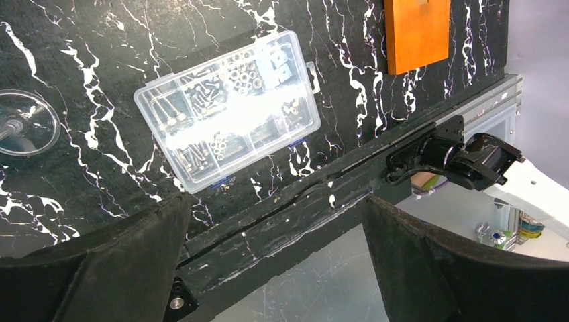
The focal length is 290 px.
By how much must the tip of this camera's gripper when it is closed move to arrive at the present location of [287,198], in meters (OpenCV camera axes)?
(0.016, 0.040, 0.328)

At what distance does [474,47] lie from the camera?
1.804ft

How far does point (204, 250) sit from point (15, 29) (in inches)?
13.38

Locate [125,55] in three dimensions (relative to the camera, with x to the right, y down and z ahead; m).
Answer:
(-0.171, -0.121, 0.320)

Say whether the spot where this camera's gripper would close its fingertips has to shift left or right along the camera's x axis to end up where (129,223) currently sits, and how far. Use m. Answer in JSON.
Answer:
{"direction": "left", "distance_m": 0.049}

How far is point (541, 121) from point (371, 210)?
74.9 cm

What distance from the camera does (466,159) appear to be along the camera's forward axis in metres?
0.462

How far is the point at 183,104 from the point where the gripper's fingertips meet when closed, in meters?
0.222

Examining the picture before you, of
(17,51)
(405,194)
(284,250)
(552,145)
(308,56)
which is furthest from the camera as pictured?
(552,145)

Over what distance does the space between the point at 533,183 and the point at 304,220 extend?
35.2cm

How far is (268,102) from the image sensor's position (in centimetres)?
37.0

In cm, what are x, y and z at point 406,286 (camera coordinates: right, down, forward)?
(4.3, 4.2, 9.8)

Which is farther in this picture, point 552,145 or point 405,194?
point 552,145

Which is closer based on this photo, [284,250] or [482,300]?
[482,300]

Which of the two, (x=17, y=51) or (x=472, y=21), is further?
(x=472, y=21)

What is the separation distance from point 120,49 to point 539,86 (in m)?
0.789

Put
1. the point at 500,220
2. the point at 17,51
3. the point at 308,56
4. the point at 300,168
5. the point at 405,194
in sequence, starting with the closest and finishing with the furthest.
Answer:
the point at 17,51 < the point at 308,56 < the point at 300,168 < the point at 405,194 < the point at 500,220

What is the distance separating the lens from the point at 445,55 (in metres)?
0.496

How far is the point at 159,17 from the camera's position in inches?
12.66

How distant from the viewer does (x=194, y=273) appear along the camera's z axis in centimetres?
44.8

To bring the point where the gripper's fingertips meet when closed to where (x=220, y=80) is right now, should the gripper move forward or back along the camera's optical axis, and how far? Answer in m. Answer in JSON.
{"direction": "forward", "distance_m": 0.186}

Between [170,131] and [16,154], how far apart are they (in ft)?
0.529

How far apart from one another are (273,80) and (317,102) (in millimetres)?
104

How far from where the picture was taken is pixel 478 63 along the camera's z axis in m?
0.569

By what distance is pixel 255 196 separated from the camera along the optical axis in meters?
0.448

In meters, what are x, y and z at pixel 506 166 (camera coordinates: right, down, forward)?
(0.351, 0.004, 0.442)

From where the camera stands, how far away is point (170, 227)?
0.123 meters
